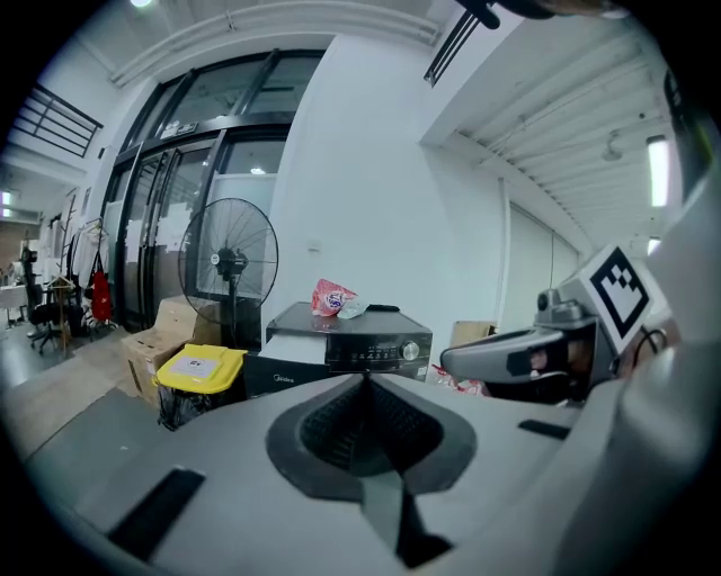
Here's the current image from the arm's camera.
How much more distant than the point at (290,339) is the point at (496,194) (meters)? Format: JSON
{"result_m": 1.00}
